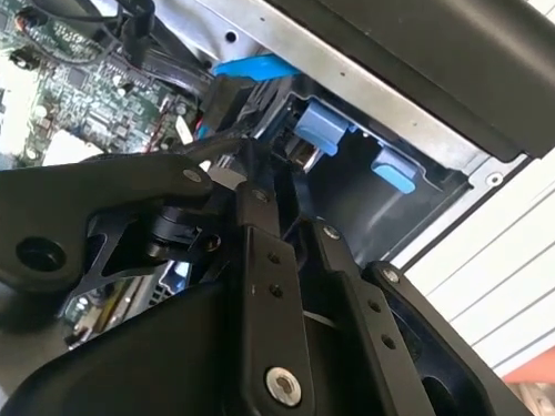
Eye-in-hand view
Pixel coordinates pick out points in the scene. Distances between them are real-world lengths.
As the crow flies, the spot at pixel 364,219 to the spot at pixel 154,140 is 7 inches.
Comparing the spot at pixel 505,287 and the spot at pixel 16,88, the more distant object is the spot at pixel 505,287.
In the depth comparison of the spot at pixel 154,140 and the spot at pixel 497,356, the closer one is the spot at pixel 154,140.
The spot at pixel 364,219 lies at roughly 8 inches from the camera.
From where the picture was taken, the spot at pixel 445,110 is about 5 inches away.
The vector from the spot at pixel 445,110 to the spot at pixel 505,287 has a length of 12 inches.
In the real scene, the spot at pixel 262,413 and the spot at pixel 16,88 are separated by 13 inches, point to point.
